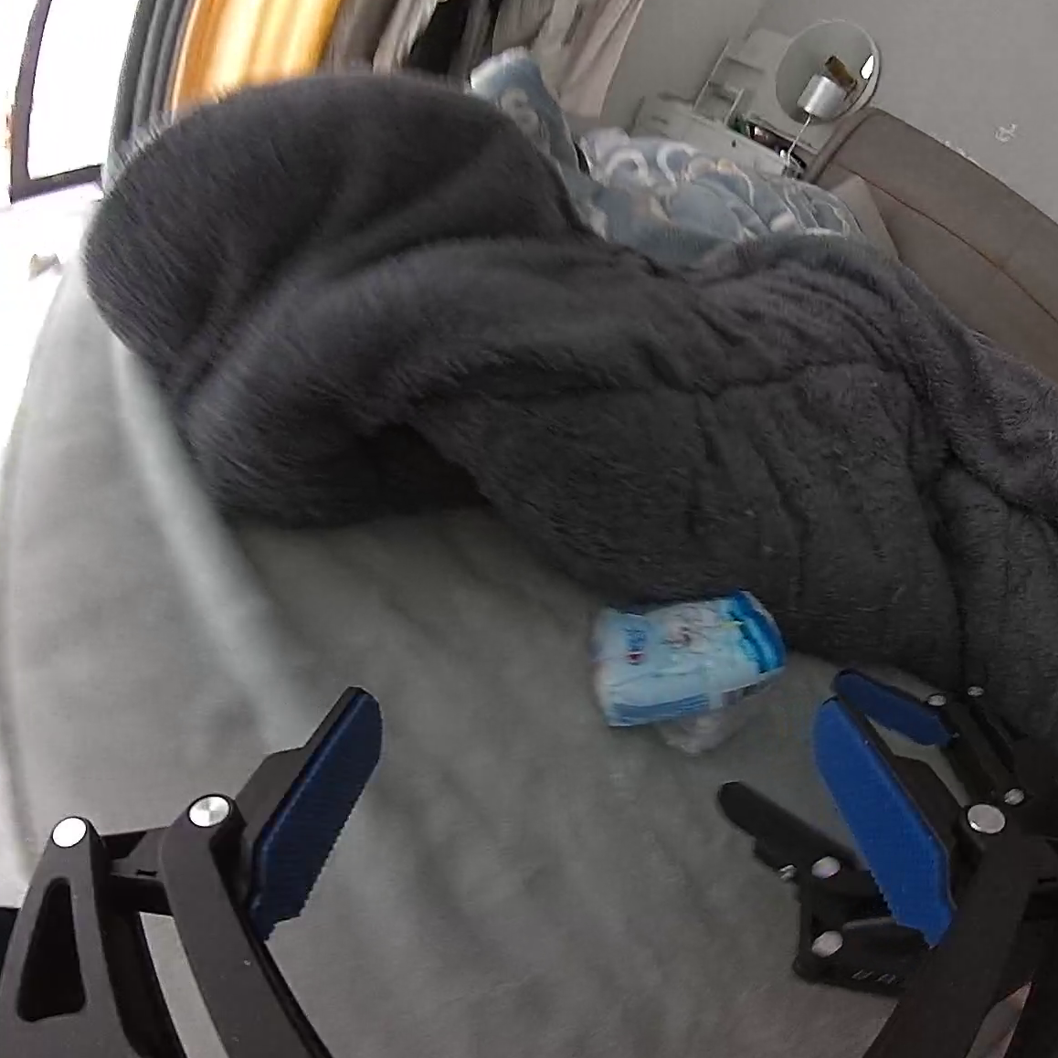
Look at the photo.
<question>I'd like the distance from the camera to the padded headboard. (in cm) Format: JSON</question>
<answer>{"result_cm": 114.9}</answer>
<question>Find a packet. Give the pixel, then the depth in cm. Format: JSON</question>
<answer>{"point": [684, 656], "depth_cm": 21.2}</answer>
